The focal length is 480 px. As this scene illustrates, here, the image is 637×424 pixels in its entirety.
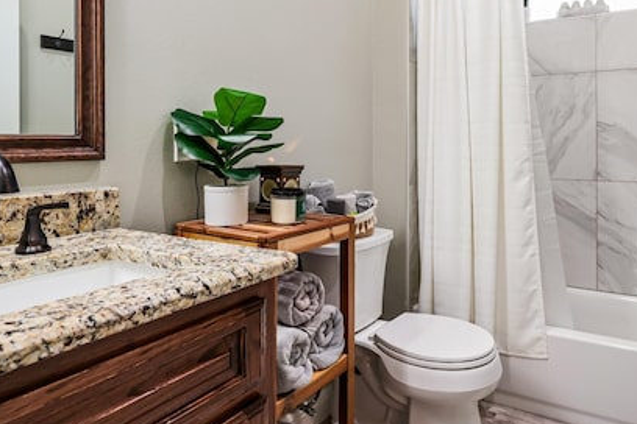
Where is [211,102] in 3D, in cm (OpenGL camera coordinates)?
(-31, 33, -148)

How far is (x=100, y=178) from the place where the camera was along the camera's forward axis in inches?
49.3

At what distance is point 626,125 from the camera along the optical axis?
228cm

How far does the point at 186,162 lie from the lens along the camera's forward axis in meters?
1.44

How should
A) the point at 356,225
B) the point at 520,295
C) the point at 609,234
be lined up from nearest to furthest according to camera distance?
1. the point at 356,225
2. the point at 520,295
3. the point at 609,234

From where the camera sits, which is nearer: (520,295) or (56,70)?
(56,70)

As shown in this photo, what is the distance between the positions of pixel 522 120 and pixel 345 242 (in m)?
0.97

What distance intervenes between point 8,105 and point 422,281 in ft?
5.40

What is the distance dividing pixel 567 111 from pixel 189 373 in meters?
2.39

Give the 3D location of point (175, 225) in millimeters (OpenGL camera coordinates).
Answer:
(-378, -30, -1381)

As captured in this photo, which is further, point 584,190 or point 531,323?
point 584,190

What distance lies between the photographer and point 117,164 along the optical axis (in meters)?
1.28

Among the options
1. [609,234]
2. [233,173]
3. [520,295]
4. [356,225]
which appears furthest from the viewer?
[609,234]

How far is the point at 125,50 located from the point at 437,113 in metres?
1.30

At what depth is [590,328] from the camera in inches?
94.6

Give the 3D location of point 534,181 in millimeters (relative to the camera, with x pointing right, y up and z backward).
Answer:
(934, 131, -1976)

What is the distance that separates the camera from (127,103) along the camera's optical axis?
1284mm

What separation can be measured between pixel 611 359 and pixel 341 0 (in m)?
1.82

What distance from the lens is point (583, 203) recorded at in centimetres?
246

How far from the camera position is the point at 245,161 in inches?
64.2

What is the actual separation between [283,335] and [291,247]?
22 cm

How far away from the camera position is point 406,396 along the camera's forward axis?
5.77 ft

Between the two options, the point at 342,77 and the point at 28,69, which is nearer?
the point at 28,69
